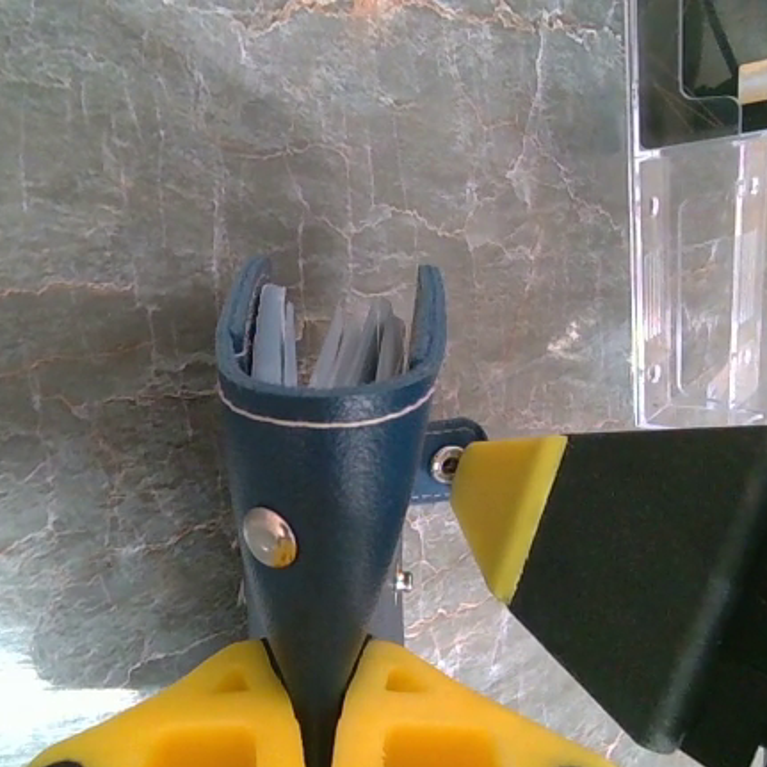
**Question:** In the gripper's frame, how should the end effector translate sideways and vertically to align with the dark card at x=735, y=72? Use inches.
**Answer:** Aligning the claw with the dark card at x=735, y=72 in the end effector's frame takes 4.8 inches right and 3.1 inches up.

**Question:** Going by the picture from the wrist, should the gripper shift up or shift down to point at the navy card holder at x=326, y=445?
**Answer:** To line up on the navy card holder at x=326, y=445, the camera view shows the gripper should go up.

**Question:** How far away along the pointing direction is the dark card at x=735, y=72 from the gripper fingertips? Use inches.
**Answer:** The gripper's remaining advance to be level with the dark card at x=735, y=72 is 6.4 inches.

